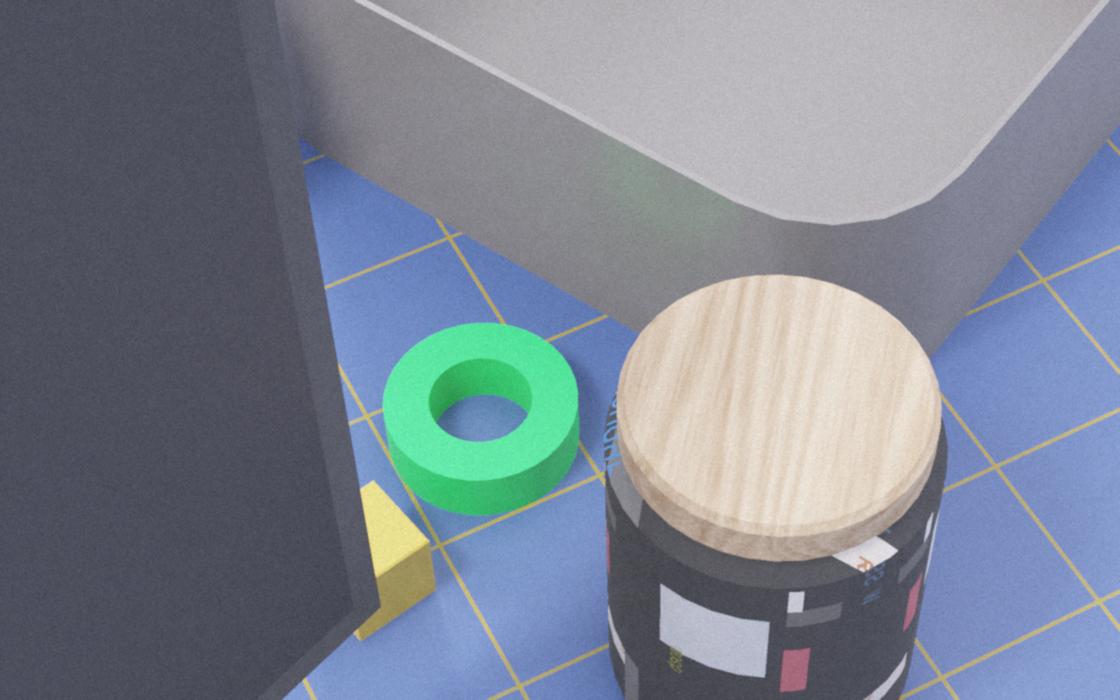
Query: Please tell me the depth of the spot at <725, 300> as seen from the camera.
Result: 585 mm
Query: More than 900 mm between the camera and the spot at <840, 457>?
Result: no
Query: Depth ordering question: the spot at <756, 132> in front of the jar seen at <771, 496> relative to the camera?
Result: no
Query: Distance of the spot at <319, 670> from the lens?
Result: 664 mm
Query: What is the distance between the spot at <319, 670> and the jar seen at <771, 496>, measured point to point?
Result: 178 mm
